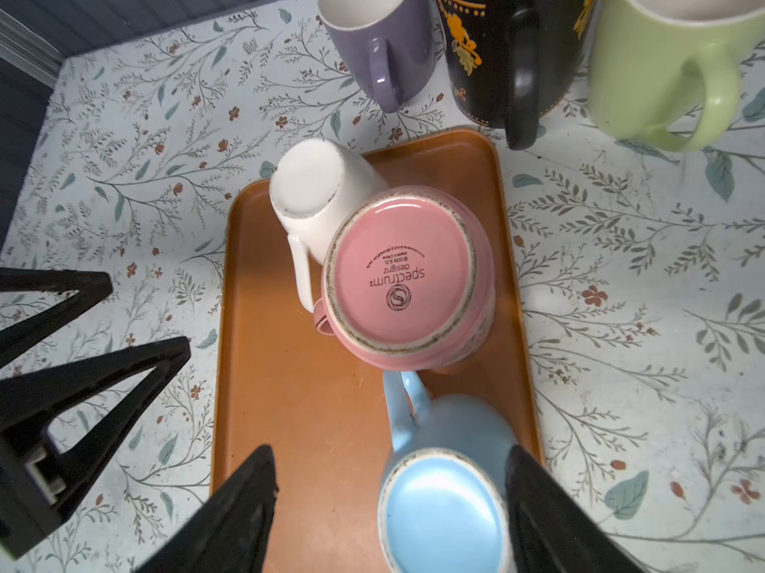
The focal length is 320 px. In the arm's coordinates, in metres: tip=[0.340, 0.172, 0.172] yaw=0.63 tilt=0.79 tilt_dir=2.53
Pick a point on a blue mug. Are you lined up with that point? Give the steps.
Blue mug: at (439, 511)
Where the gripper would land if it went straight down: (430, 427)
Gap right in the image ≈ 0.005 m
Gap up in the image ≈ -0.031 m
Image right, in the arm's axes = (cos(yaw), sin(yaw)) = (cos(0.63), sin(0.63)) = (0.808, 0.589)
Image up, in the arm's axes = (-sin(yaw), cos(yaw)) = (-0.589, 0.808)
Move = gap right × image right + gap up × image up = 0.005 × (0.808, 0.589) + (-0.031) × (-0.589, 0.808) = (0.022, -0.022) m
New position = tip + move = (0.340, 0.172) + (0.022, -0.022) = (0.362, 0.150) m
Length of the move = √(0.022² + (-0.022)²) = 0.031 m
Lined up (within 0.02 m)? 0.031 ≥ 0.02, so no
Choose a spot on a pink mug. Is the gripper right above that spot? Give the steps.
Pink mug: at (400, 277)
Where the gripper would land if it went straight down: (430, 427)
Gap right in the image ≈ -0.007 m
Gap up in the image ≈ 0.065 m
Image right, in the arm's axes = (cos(yaw), sin(yaw)) = (cos(0.63), sin(0.63)) = (0.808, 0.589)
Image up, in the arm's axes = (-sin(yaw), cos(yaw)) = (-0.589, 0.808)
Move = gap right × image right + gap up × image up = -0.007 × (0.808, 0.589) + 0.065 × (-0.589, 0.808) = (-0.044, 0.048) m
New position = tip + move = (0.340, 0.172) + (-0.044, 0.048) = (0.296, 0.220) m
Length of the move = √((-0.044)² + 0.048²) = 0.065 m
Lined up (within 0.02 m)? 0.065 ≥ 0.02, so no
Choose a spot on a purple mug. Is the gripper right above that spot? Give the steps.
Purple mug: at (375, 49)
Where the gripper would land if it went straight down: (430, 427)
Gap right in the image ≈ -0.035 m
Gap up in the image ≈ 0.244 m
Image right, in the arm's axes = (cos(yaw), sin(yaw)) = (cos(0.63), sin(0.63)) = (0.808, 0.589)
Image up, in the arm's axes = (-sin(yaw), cos(yaw)) = (-0.589, 0.808)
Move = gap right × image right + gap up × image up = -0.035 × (0.808, 0.589) + 0.244 × (-0.589, 0.808) = (-0.172, 0.177) m
New position = tip + move = (0.340, 0.172) + (-0.172, 0.177) = (0.168, 0.349) m
Length of the move = √((-0.172)² + 0.177²) = 0.247 m
Lined up (within 0.02 m)? 0.247 ≥ 0.02, so no
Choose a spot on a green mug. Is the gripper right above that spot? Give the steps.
Green mug: at (658, 69)
Where the gripper would land if it went straight down: (430, 427)
Gap right in the image ≈ 0.129 m
Gap up in the image ≈ 0.171 m
Image right, in the arm's axes = (cos(yaw), sin(yaw)) = (cos(0.63), sin(0.63)) = (0.808, 0.589)
Image up, in the arm's axes = (-sin(yaw), cos(yaw)) = (-0.589, 0.808)
Move = gap right × image right + gap up × image up = 0.129 × (0.808, 0.589) + 0.171 × (-0.589, 0.808) = (0.004, 0.214) m
New position = tip + move = (0.340, 0.172) + (0.004, 0.214) = (0.344, 0.386) m
Length of the move = √(0.004² + 0.214²) = 0.214 m
Lined up (within 0.02 m)? 0.214 ≥ 0.02, so no
